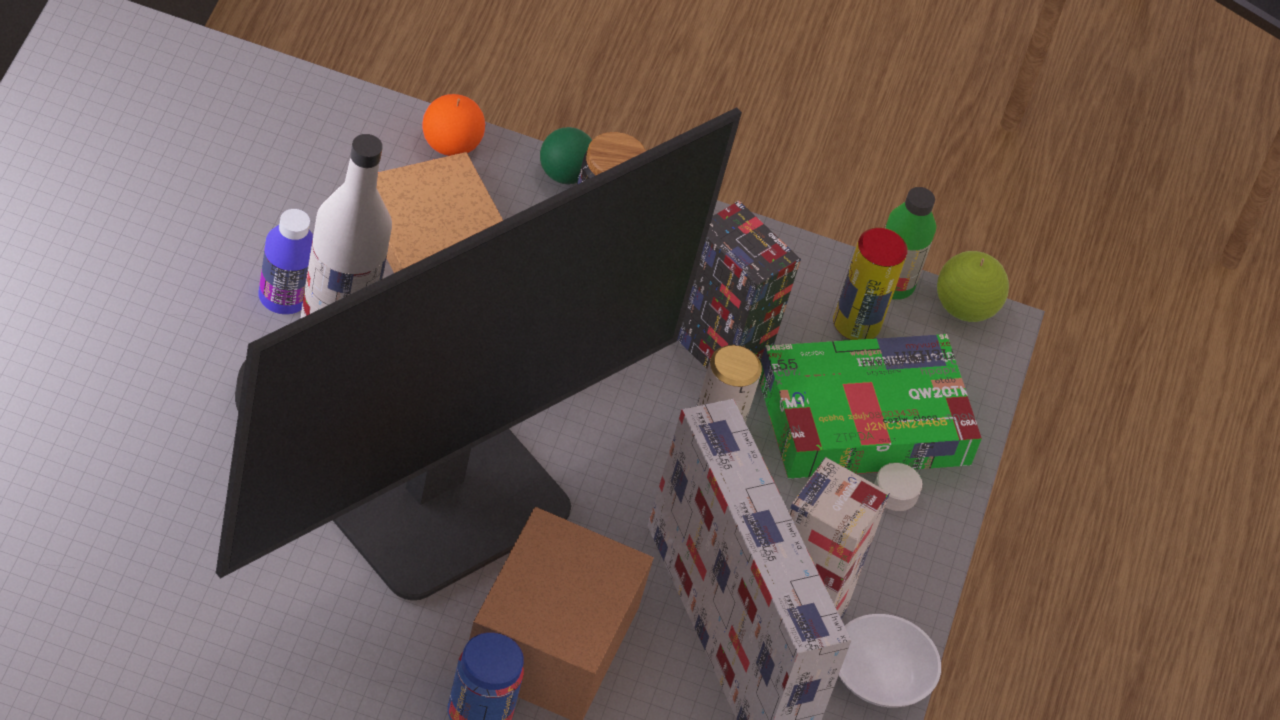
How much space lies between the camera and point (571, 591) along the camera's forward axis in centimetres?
358.7

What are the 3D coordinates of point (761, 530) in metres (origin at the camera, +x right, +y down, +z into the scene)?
(0.116, 0.163, 3.539)

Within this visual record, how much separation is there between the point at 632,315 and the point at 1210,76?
2084mm

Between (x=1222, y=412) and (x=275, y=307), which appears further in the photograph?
(x=1222, y=412)

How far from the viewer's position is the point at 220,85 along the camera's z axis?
4041mm

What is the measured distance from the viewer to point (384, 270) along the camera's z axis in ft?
12.85

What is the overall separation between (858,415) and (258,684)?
70.1 cm

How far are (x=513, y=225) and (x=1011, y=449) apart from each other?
5.779 ft

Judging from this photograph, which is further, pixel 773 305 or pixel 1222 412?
pixel 1222 412

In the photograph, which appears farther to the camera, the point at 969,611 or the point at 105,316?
the point at 969,611

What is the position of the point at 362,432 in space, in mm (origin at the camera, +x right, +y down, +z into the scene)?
(-262, 69, 3506)

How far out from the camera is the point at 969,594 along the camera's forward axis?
191.86 inches

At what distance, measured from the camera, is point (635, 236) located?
11.758ft

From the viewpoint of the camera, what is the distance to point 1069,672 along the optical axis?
482.2 centimetres

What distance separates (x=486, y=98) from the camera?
528.0 cm

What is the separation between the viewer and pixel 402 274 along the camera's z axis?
131.71 inches

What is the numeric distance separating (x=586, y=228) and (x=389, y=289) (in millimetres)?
247
